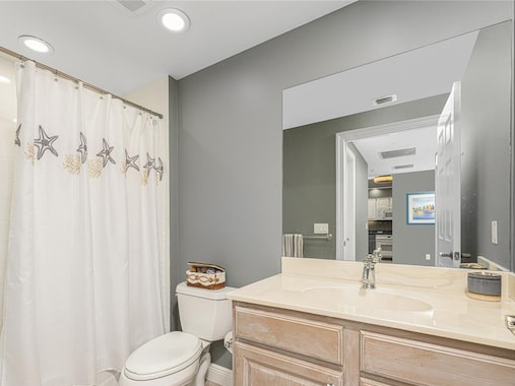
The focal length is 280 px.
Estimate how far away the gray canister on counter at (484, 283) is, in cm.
113.8
